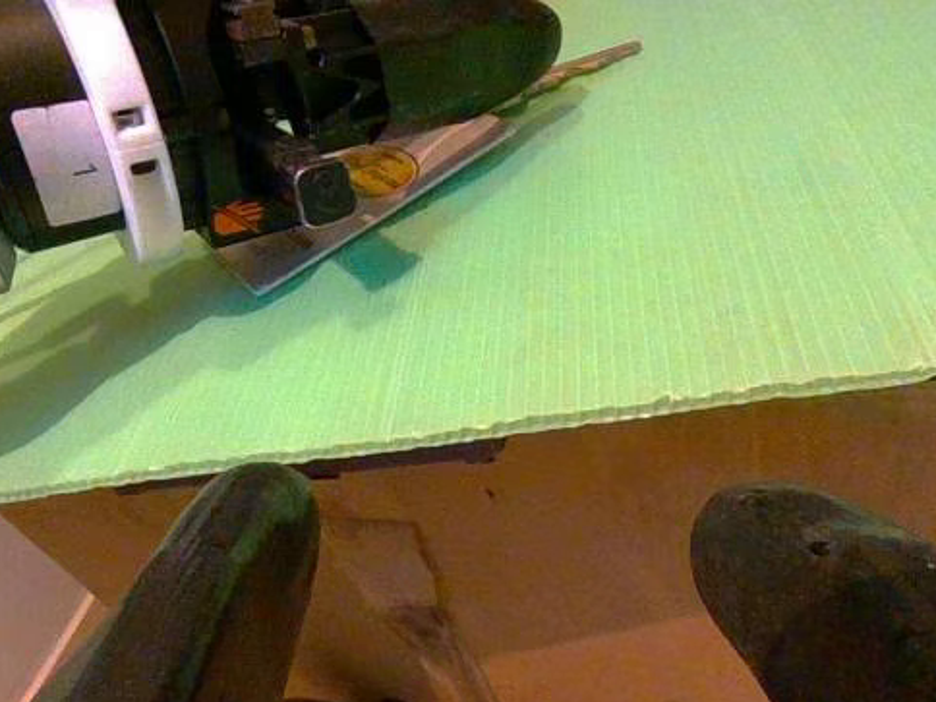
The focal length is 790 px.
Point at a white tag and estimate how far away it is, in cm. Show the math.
Pixel: (60, 140)
Endpoints: (31, 173), (102, 149)
Size in the image = √((102 − 31)² + (173 − 149)²) = 75 px
Actual size ≈ 1.4 cm
Distance from the camera = focal length × actual size / size in the image = 790 × 1.4 / 75 = 14.7 cm
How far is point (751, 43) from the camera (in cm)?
22.0
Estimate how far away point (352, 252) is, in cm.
20.7
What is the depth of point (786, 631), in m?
0.08
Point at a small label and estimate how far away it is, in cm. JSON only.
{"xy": [383, 169], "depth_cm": 20.5}
